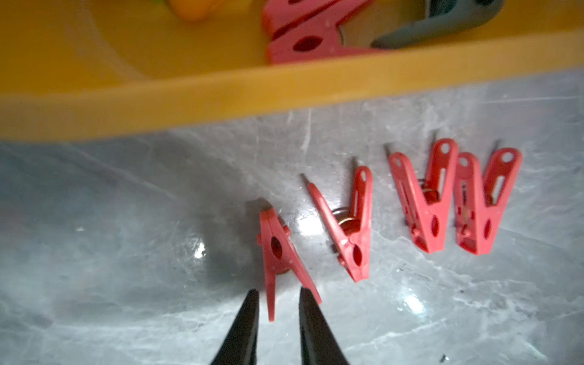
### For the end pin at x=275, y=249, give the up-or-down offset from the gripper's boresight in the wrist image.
Up: 0.6 inches.

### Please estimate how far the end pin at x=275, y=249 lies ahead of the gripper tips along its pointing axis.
Approximately 0.5 inches.

